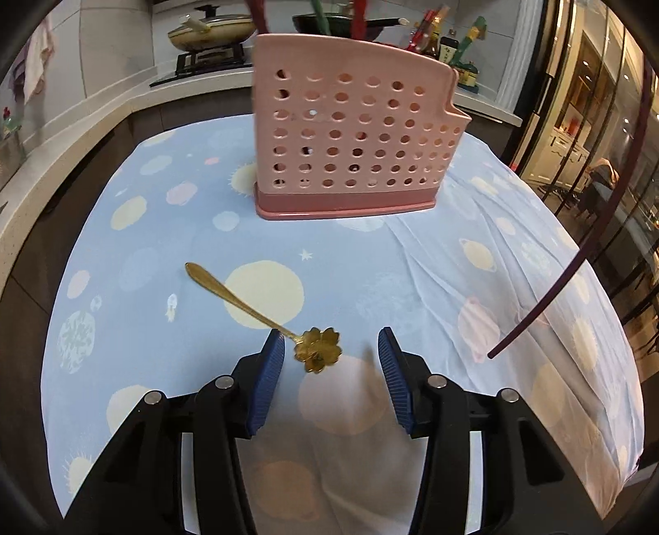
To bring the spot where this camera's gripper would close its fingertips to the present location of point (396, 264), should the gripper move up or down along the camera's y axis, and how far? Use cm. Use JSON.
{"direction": "up", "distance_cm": 3.7}

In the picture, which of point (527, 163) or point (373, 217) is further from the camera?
point (527, 163)

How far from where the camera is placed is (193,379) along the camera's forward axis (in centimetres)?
11.9

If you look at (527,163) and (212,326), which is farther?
(527,163)

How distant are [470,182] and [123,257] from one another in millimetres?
410

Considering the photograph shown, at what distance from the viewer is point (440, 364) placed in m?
0.142

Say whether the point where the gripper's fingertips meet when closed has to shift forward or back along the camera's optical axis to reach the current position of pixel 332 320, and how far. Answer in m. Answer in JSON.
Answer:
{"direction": "forward", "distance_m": 0.025}

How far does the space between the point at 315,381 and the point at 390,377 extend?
0.155ft

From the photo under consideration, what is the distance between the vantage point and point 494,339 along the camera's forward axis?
0.156m

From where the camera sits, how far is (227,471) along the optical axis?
41mm

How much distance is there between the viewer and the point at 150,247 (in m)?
0.171

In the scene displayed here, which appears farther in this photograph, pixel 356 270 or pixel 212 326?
pixel 356 270

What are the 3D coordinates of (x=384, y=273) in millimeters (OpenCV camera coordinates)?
(40, 5, 183)

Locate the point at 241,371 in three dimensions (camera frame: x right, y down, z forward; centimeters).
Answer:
(-3.3, 3.9, 8.6)

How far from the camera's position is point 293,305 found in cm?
15.8

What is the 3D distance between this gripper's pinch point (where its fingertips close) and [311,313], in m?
0.029

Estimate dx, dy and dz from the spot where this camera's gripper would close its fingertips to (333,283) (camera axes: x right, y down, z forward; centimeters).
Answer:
(0.3, -2.4, 4.2)

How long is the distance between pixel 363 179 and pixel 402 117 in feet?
0.196

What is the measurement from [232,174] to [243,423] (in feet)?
0.799

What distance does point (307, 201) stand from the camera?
20.1 centimetres

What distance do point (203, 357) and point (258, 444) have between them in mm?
59

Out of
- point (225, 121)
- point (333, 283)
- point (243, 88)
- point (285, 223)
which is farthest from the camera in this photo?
point (243, 88)

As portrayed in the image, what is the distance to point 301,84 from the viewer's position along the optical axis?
0.125 meters

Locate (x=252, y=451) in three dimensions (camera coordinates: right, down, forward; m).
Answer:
(-0.040, 0.094, 0.100)

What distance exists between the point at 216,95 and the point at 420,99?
1.815 feet

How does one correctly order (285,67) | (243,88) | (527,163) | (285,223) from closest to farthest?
(285,67) < (285,223) < (243,88) < (527,163)

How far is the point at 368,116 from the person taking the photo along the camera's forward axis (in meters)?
0.152
